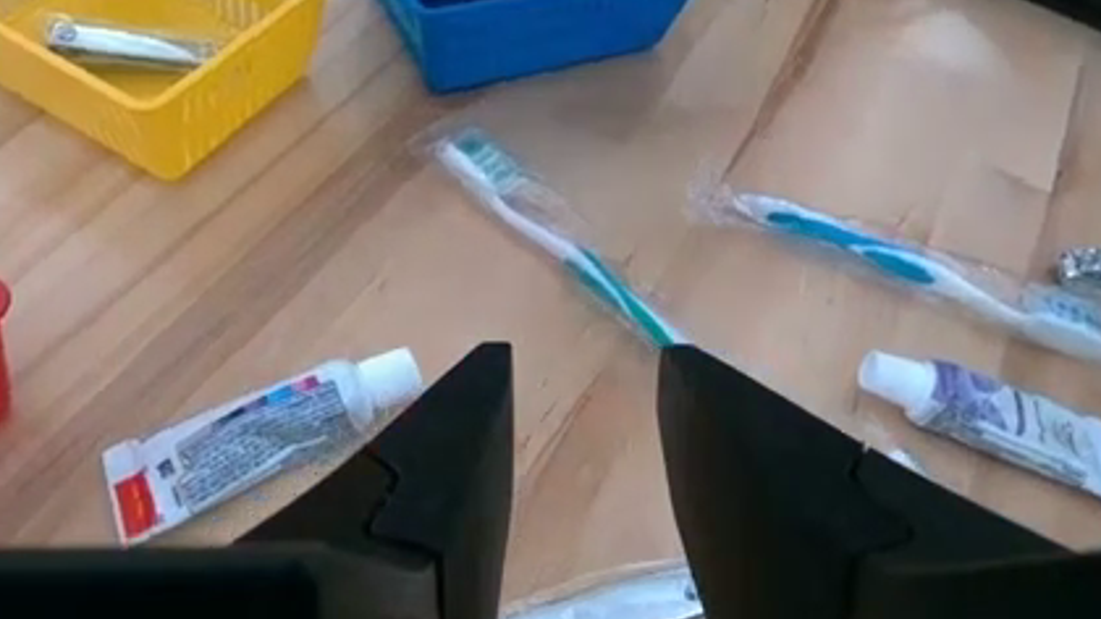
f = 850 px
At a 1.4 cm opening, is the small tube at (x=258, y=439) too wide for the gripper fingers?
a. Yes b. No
a
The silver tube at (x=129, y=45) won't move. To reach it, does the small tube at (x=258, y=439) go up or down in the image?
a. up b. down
a
